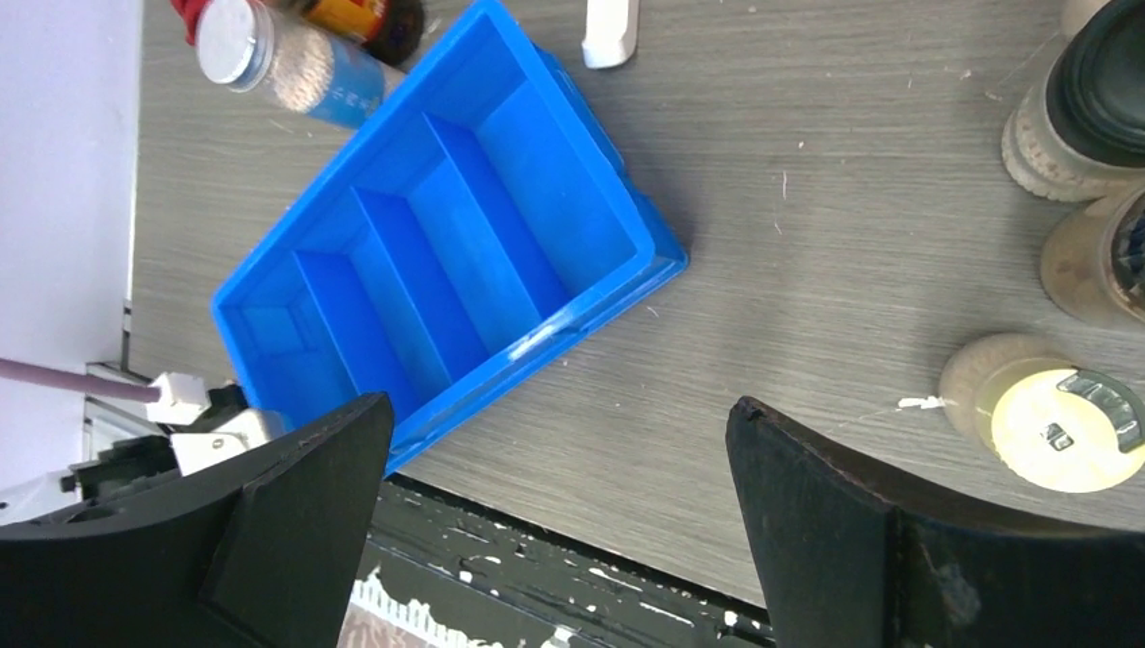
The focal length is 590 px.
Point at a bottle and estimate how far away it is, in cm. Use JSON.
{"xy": [1055, 417], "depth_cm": 21.5}
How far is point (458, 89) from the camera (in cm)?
40.0
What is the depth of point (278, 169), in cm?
56.5
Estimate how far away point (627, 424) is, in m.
0.410
